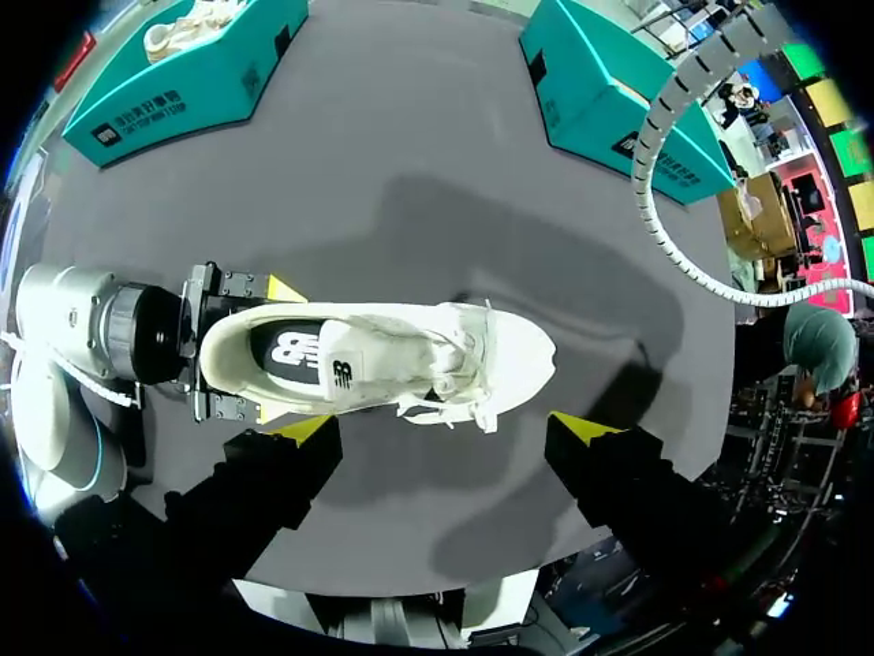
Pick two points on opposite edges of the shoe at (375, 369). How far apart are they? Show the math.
Actual size: about 6.9 cm
Opposite edges: (372, 407), (382, 304)
Apparent size = sqrt((382 - 372)^2 + (407 - 304)^2) = 103 px
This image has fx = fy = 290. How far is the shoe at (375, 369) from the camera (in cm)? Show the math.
Distance from the camera = focal length * actual size / apparent size = 290 * 6.9 / 103 = 19.4 cm
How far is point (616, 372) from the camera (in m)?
0.333
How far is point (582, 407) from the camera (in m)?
0.317
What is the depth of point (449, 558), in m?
0.265
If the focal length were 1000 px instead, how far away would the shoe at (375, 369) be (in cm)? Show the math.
Distance from the camera = focal length * actual size / apparent size = 1000 * 6.9 / 103 = 67.0 cm
